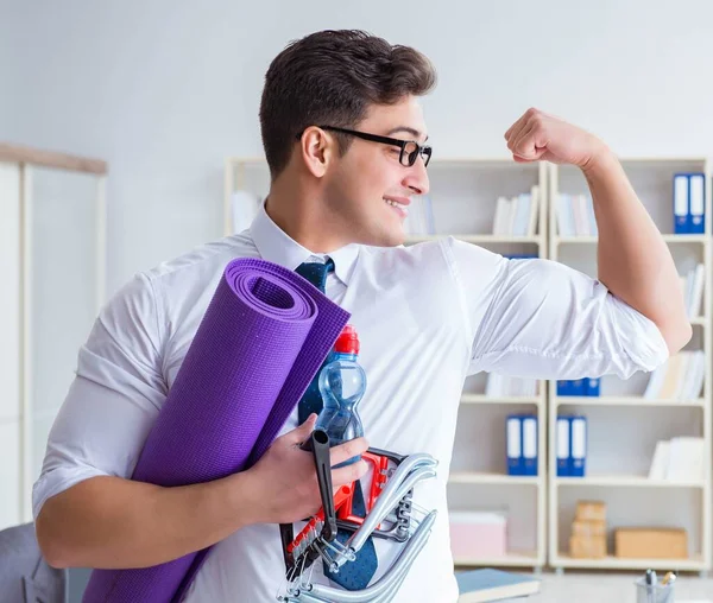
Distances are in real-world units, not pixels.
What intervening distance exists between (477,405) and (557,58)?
6.06 feet

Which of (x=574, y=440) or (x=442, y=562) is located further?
(x=574, y=440)

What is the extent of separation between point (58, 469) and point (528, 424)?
13.4 feet

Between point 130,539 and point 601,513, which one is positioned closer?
point 130,539

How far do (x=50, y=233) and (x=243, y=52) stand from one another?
1.44m

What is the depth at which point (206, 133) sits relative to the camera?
5469mm

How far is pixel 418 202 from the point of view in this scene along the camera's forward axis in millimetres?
5191

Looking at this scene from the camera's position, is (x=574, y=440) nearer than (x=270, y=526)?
No

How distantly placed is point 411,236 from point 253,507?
4.15 meters

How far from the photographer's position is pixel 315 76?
1324 millimetres

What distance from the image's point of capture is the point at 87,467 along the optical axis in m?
1.15

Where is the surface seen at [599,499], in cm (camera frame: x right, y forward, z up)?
(126, 533, -103)

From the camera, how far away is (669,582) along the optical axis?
2.41 meters

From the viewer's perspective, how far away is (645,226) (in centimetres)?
131

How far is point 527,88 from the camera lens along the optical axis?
5309mm

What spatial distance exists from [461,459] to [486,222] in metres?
1.26

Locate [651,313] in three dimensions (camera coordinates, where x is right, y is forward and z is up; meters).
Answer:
(0.37, 1.30, -0.02)

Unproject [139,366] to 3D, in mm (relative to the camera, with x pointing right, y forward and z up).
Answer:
(-254, 1200, -76)

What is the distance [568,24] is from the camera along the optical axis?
5293 mm

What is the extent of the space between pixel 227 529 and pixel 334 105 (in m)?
0.56

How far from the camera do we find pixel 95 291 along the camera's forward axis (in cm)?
528
